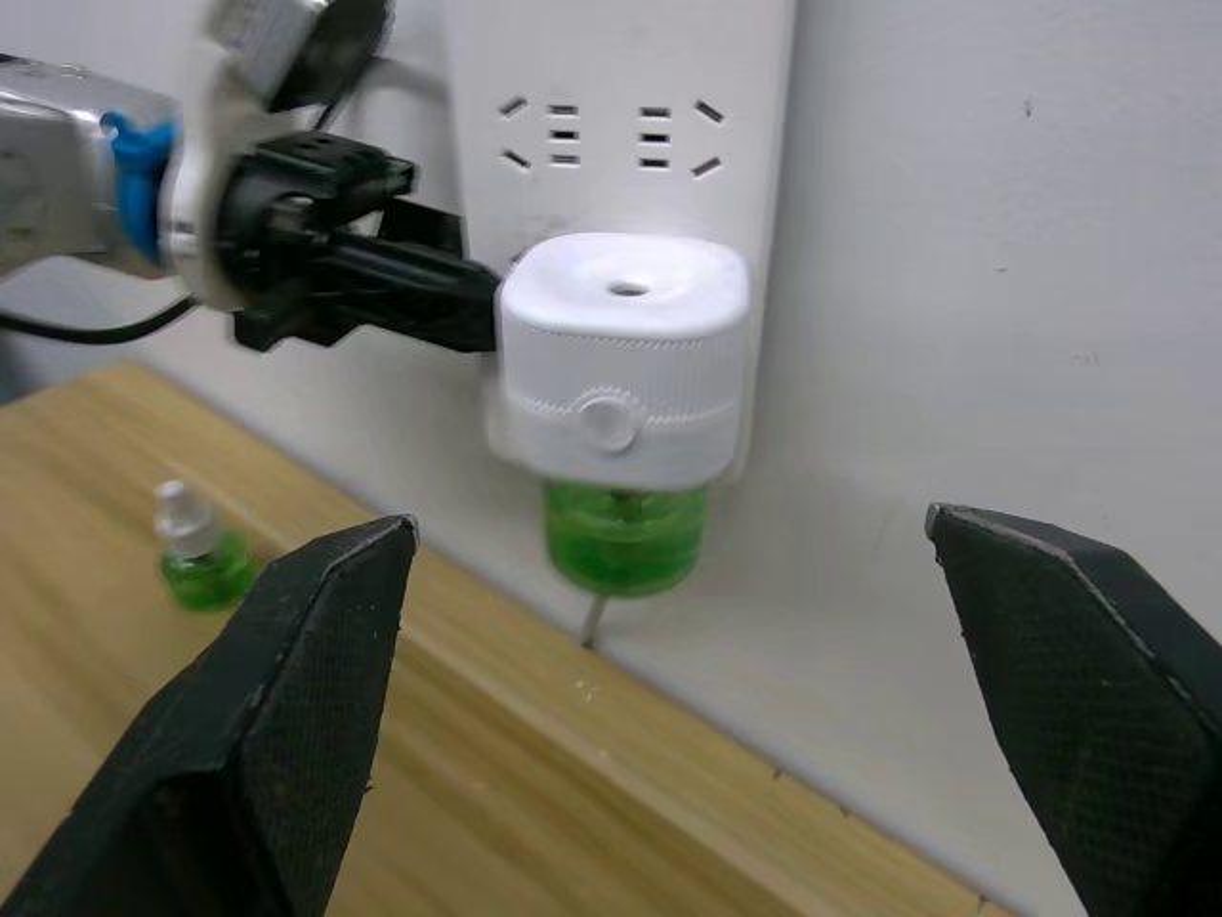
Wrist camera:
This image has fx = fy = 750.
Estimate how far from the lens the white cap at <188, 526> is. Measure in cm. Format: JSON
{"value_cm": 37.0}
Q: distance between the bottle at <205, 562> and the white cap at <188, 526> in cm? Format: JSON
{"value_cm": 2.5}
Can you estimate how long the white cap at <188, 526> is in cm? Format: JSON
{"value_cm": 4.1}
